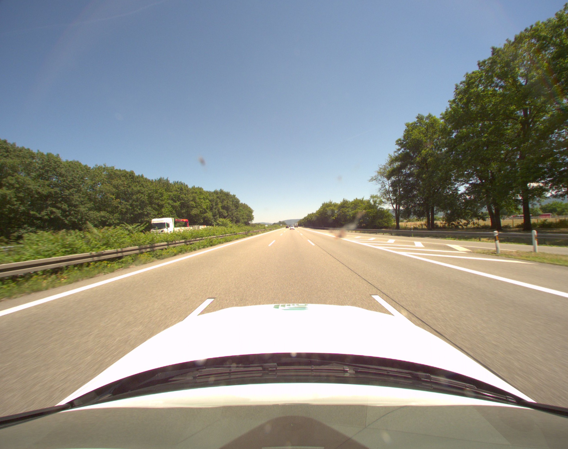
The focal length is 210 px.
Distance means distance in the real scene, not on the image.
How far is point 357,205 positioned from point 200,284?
61.8 metres

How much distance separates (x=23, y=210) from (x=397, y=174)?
6464 cm

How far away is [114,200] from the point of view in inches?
1954

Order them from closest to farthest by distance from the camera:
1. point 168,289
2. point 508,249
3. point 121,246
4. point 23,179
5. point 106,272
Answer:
point 168,289 < point 106,272 < point 121,246 < point 508,249 < point 23,179

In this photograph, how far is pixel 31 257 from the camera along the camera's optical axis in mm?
5711

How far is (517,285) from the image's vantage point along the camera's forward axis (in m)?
5.11

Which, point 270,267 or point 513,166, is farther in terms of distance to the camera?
point 513,166

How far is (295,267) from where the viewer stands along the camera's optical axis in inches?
304

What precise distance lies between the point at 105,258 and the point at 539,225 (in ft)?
178

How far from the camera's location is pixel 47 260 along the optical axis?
595 cm

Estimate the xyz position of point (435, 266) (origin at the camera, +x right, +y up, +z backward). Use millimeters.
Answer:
(5100, -1480, -7362)

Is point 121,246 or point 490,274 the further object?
point 121,246

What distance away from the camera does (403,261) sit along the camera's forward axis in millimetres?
8493

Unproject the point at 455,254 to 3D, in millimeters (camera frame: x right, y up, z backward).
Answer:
(8008, -1474, -10139)

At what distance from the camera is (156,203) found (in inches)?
2347

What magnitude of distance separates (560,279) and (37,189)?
5988 cm

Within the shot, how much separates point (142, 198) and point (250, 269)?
56.6 metres

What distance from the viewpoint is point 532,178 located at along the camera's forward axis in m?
18.5

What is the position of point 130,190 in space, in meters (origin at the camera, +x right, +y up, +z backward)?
(-38.47, 7.82, -51.73)

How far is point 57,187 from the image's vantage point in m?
41.3

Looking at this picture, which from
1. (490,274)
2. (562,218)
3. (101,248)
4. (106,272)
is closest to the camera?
(490,274)

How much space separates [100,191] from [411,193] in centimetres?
6530

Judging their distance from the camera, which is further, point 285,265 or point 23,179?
point 23,179
